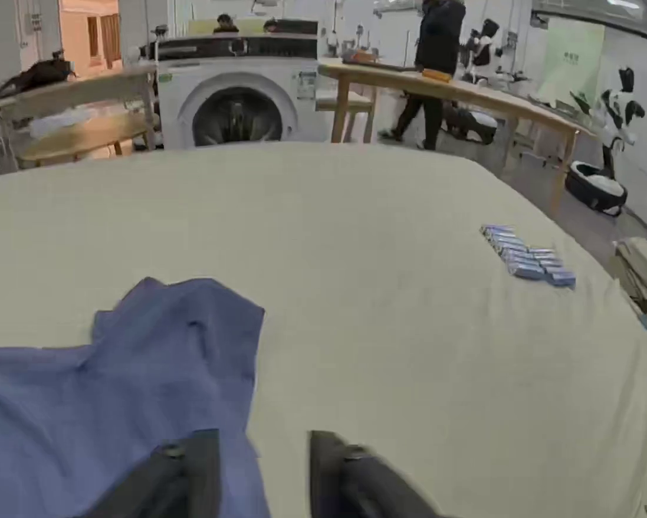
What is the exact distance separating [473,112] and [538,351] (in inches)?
159.46

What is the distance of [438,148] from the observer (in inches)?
135.63

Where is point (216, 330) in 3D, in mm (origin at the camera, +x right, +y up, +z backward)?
(-83, -56, -247)

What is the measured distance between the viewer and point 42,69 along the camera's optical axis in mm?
922

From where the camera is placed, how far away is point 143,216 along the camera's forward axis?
435mm

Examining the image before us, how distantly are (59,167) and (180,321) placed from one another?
68.0cm

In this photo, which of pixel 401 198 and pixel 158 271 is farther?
pixel 401 198

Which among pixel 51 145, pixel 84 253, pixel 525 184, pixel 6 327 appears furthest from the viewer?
pixel 525 184

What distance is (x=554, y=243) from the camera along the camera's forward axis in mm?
557

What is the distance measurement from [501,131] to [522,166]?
2.215 ft

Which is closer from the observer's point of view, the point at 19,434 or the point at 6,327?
the point at 19,434

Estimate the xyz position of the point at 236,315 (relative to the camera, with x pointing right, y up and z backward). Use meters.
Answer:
(-0.071, -0.047, -0.265)

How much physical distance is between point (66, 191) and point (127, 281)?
0.35 meters

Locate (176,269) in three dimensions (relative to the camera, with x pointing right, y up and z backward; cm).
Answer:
(-16.3, -1.1, -34.8)

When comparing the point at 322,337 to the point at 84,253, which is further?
the point at 84,253

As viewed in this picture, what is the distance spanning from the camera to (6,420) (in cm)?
15.4

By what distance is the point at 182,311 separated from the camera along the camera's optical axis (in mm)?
246

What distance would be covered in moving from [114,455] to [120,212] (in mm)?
381

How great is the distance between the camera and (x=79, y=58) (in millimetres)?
4194

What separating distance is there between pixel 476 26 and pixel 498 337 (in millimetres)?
6658

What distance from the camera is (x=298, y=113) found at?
1214 millimetres

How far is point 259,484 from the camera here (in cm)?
17.5

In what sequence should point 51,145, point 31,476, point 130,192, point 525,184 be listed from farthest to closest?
1. point 525,184
2. point 51,145
3. point 130,192
4. point 31,476
